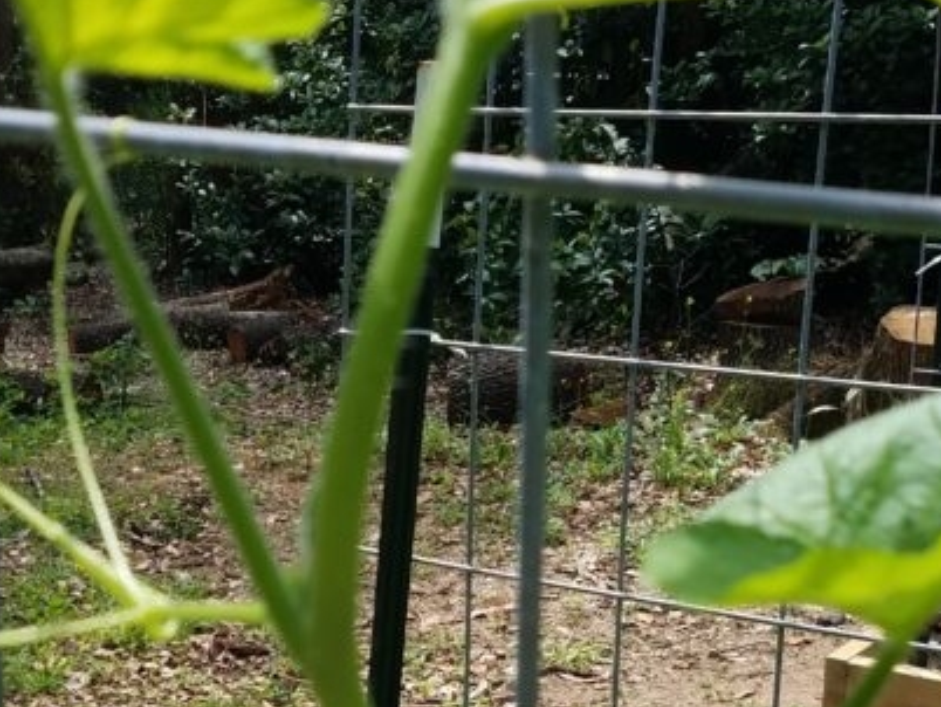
As far as I can tell, the pale green stem at pixel (x=340, y=574) is 59.6 cm from the camera.
The green vine stem at pixel (x=167, y=357) sits 59.0 cm from the camera.
The Euclidean distance from the green vine stem at pixel (x=167, y=357) to the point at (x=115, y=47) measures 7.2 cm.
In camera coordinates, the point at (x=794, y=560) has a depth of 59.3 cm.
From where the picture was taken, the point at (x=115, y=47) is about 57.4 cm away.
The camera sees the point at (x=111, y=29) at a depth of 56.7 cm.
The Euclidean distance from the pale green stem at pixel (x=340, y=574) to the point at (x=111, y=29) measures 13.6 cm.
